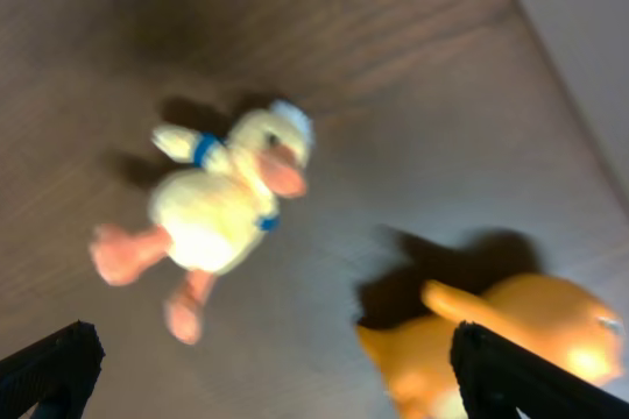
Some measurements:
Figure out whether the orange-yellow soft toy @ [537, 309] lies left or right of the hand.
right
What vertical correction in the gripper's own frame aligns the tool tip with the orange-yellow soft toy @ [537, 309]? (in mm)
down: 76
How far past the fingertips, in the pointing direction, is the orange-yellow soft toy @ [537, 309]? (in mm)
101
